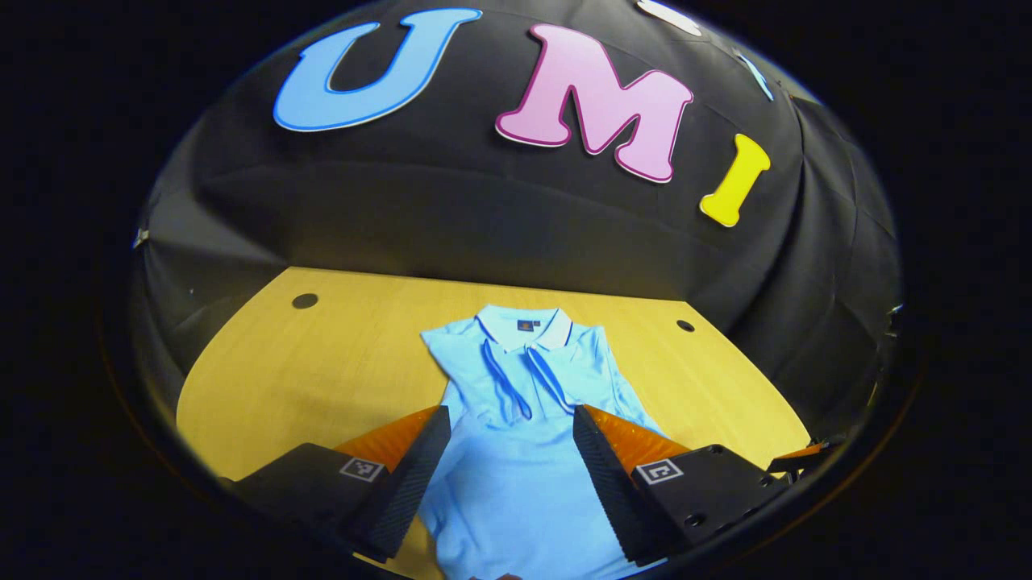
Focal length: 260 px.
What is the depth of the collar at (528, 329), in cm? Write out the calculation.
True span ~ 14.9 cm
Opposite edges: (482, 327), (570, 332)
Span in the image = sqrt((570 - 482)**2 + (332 - 327)**2) = 88 px
Distance from the camera = focal length * true span / span in the image = 260 * 14.9 / 88 = 44.0 cm
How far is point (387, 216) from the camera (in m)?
0.377
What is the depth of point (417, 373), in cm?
30.2
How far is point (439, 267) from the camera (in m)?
0.484
